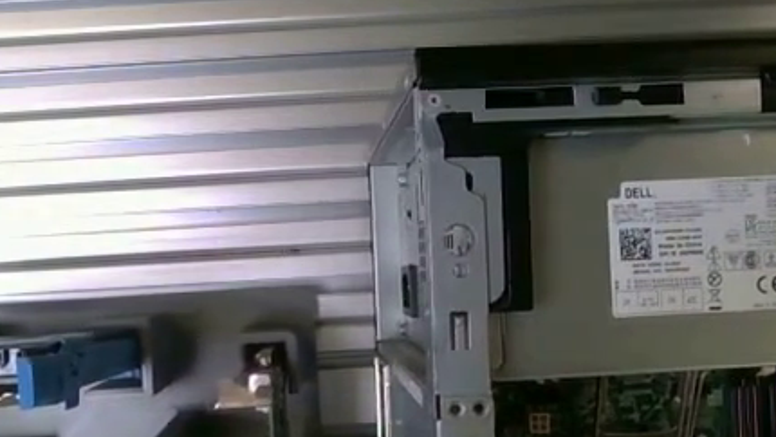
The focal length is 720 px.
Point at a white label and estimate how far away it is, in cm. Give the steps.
Pixel: (755, 242)
Edge pixels: (726, 179), (732, 311)
Size in the image = sqrt((732 - 726)^2 + (311 - 179)^2) = 132 px
Real size: about 4.2 cm
Depth = focal length * real size / size in the image = 720 * 4.2 / 132 = 22.9 cm
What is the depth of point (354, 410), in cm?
38.1
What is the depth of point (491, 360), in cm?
22.3
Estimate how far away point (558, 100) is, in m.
0.213
